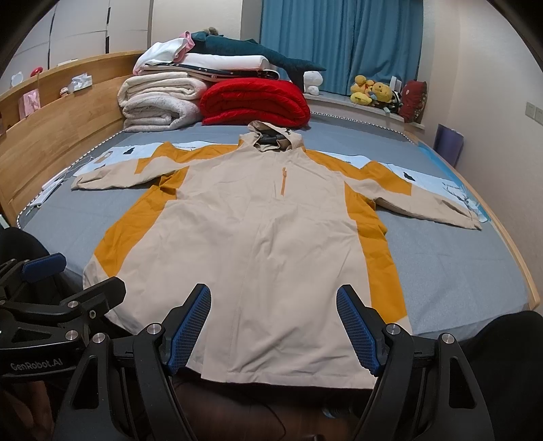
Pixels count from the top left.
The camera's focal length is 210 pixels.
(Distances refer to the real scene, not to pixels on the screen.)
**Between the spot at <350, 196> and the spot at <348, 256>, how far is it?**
The distance from the spot at <348, 256> to the spot at <350, 196> is 23.0cm.

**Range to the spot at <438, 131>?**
Relative to the camera, the spot at <438, 131> sits at a depth of 99.5cm.

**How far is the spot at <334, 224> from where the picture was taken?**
The camera depth at the spot at <334, 224> is 39.5cm.

